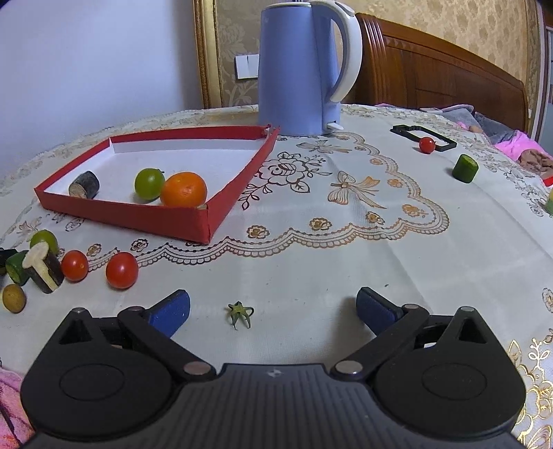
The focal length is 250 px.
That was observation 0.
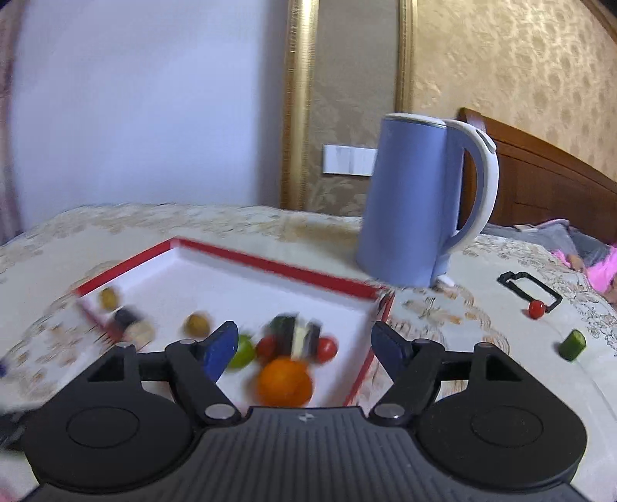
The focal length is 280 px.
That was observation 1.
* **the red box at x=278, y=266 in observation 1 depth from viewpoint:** 34.9 cm.
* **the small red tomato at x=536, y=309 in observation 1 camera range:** 30.5 cm.
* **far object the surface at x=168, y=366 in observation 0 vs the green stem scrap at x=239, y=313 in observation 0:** The green stem scrap at x=239, y=313 in observation 0.
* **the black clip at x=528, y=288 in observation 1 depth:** 38.6 cm.
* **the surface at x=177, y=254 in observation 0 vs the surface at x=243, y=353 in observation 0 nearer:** The surface at x=243, y=353 in observation 0.
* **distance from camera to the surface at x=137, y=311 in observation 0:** 8.7 cm.
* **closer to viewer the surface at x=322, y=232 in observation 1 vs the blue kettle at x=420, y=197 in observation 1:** The blue kettle at x=420, y=197 in observation 1.
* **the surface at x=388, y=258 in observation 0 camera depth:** 17.9 cm.
